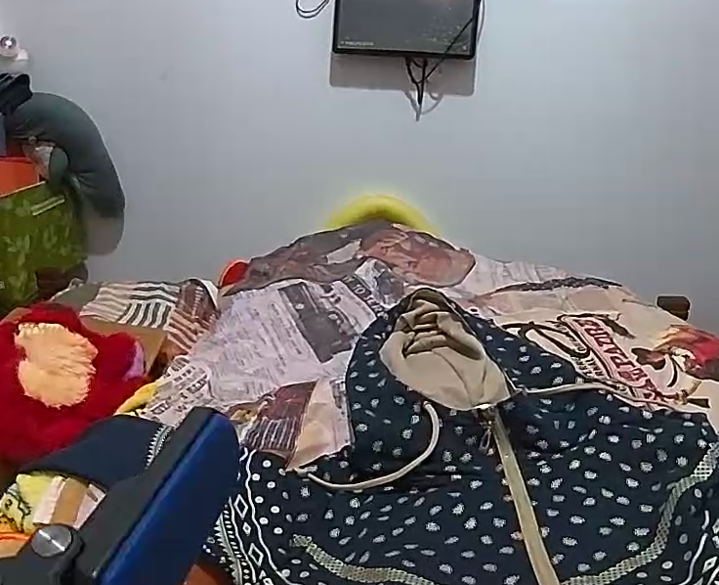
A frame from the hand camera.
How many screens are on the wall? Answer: Just one.
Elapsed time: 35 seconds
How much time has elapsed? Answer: 35 seconds.
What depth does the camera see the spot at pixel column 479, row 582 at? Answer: The spot at pixel column 479, row 582 sits about 0.42 meters away.
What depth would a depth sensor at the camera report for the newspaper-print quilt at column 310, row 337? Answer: 0.86 meters.
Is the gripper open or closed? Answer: It can't be told, as only one blue and black part is visible at the lower left.
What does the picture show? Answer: A dark blue patterned hooded jacket lies on a bed with a newspaper-print cover, with a screen on the wall behind and a blue and black device at the lower left.
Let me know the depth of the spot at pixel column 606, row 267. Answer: Around 1.77 meters.
